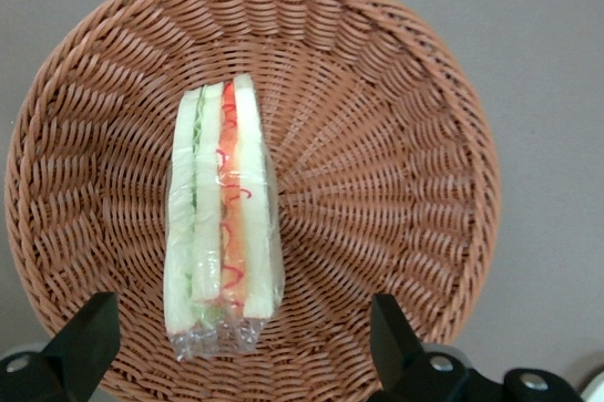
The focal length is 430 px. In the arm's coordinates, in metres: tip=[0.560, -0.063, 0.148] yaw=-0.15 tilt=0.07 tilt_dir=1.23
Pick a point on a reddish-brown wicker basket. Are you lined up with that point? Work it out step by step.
Reddish-brown wicker basket: at (60, 113)
Where the gripper would land: (251, 275)
Gap right in the image ≈ -0.117 m
Gap up in the image ≈ 0.074 m
Image right, in the arm's axes = (cos(yaw), sin(yaw)) = (cos(-0.15), sin(-0.15)) = (0.989, -0.149)
Image up, in the arm's axes = (-sin(yaw), cos(yaw)) = (0.149, 0.989)
Move = gap right × image right + gap up × image up = -0.117 × (0.989, -0.149) + 0.074 × (0.149, 0.989) = (-0.105, 0.091) m
New position = tip + move = (0.560, -0.063) + (-0.105, 0.091) = (0.455, 0.028) m
Length of the move = √((-0.105)² + 0.091²) = 0.139 m
Lined up (within 0.02 m)? 0.139 ≥ 0.02, so no
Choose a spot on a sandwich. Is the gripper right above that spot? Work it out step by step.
Sandwich: at (223, 212)
Where the gripper would land: (251, 275)
Gap right in the image ≈ -0.014 m
Gap up in the image ≈ 0.024 m
Image right, in the arm's axes = (cos(yaw), sin(yaw)) = (cos(-0.15), sin(-0.15)) = (0.989, -0.149)
Image up, in the arm's axes = (-sin(yaw), cos(yaw)) = (0.149, 0.989)
Move = gap right × image right + gap up × image up = -0.014 × (0.989, -0.149) + 0.024 × (0.149, 0.989) = (-0.010, 0.026) m
New position = tip + move = (0.560, -0.063) + (-0.010, 0.026) = (0.550, -0.037) m
Length of the move = √((-0.010)² + 0.026²) = 0.028 m
Lined up (within 0.02 m)? 0.028 ≥ 0.02, so no
